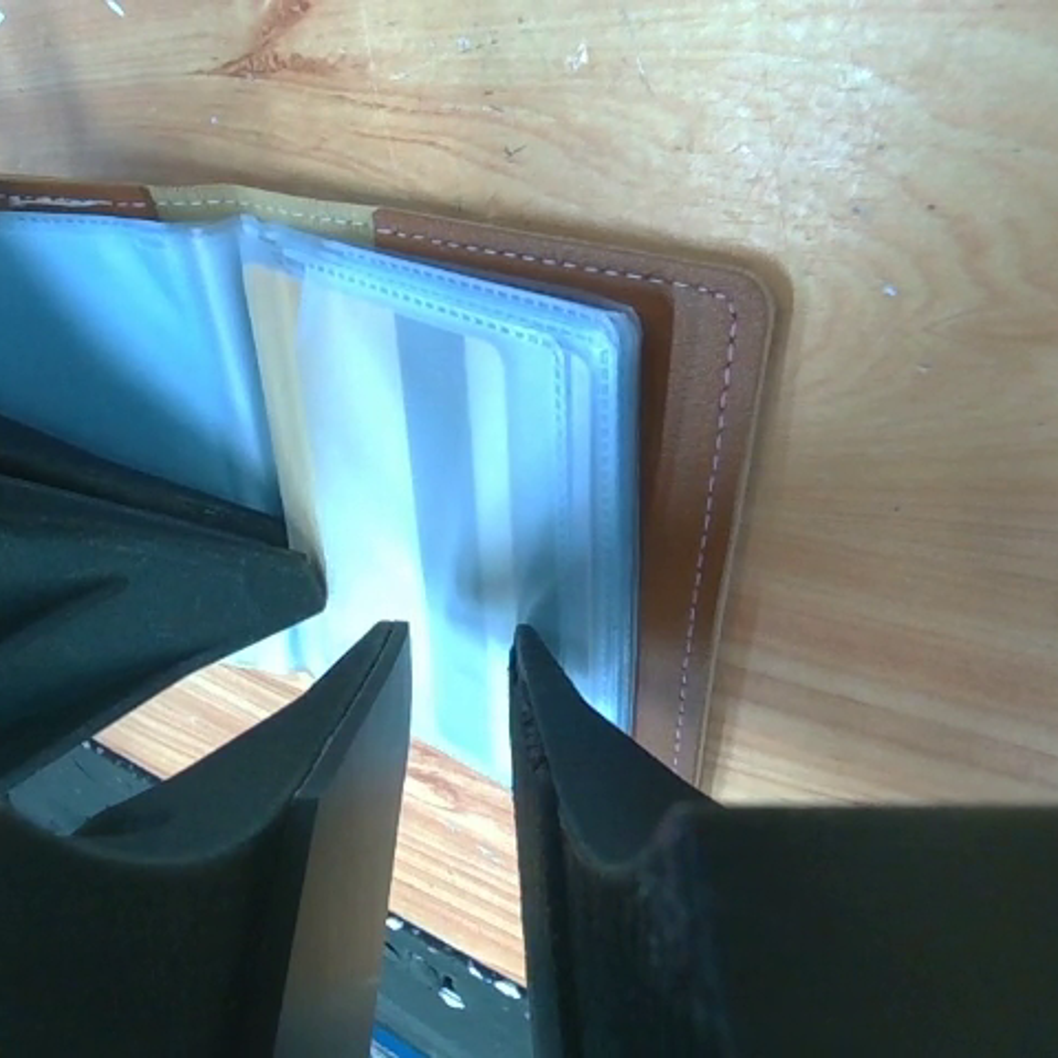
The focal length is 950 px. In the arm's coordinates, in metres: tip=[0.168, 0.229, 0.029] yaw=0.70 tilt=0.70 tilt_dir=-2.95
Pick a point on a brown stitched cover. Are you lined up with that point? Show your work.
Brown stitched cover: pixel (697, 303)
Going straight down, the gripper lands at: (486, 621)
Error right in the image ≈ 0.028 m
Error up in the image ≈ 0.058 m
Image right, in the arm's axes = (cos(yaw), sin(yaw)) = (cos(0.70), sin(0.70)) = (0.765, 0.644)
Image up, in the arm's axes = (-sin(yaw), cos(yaw)) = (-0.644, 0.765)
Move = error right × image right + error up × image up = 0.028 × (0.765, 0.644) + 0.058 × (-0.644, 0.765) = (-0.016, 0.062) m
New position = tip + move = (0.168, 0.229) + (-0.016, 0.062) = (0.152, 0.291) m
Length of the move = √((-0.016)² + 0.062²) = 0.064 m
Lined up (within 0.02 m)? 0.064 ≥ 0.02, so no
